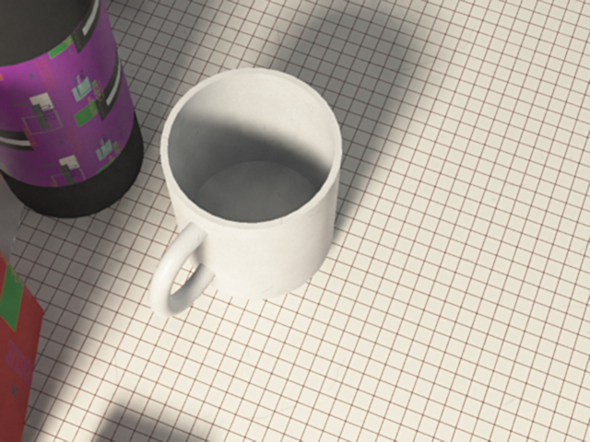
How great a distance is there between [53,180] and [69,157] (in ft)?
0.07

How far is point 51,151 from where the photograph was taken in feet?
1.51

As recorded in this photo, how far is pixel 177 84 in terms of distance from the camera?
0.56 meters

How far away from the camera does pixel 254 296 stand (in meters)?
0.51

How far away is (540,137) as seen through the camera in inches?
21.73

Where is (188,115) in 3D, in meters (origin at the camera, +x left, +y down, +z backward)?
(0.049, -0.048, -0.464)

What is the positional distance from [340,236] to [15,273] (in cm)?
16.7

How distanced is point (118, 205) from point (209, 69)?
9.5 centimetres

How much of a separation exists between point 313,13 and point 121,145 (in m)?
0.15

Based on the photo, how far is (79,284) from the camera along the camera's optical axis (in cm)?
51.8

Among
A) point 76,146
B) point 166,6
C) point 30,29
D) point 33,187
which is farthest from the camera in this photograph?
point 166,6

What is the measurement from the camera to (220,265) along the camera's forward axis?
47.8 cm

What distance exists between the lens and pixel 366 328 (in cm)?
51.0

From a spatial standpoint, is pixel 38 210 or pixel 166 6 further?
pixel 166 6

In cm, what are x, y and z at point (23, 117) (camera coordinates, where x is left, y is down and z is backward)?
(11.5, -4.4, -42.8)

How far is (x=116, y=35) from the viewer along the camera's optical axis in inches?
22.67

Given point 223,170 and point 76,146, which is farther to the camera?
point 223,170

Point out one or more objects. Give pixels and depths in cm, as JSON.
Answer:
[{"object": "mug", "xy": [247, 176], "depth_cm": 53.7}]
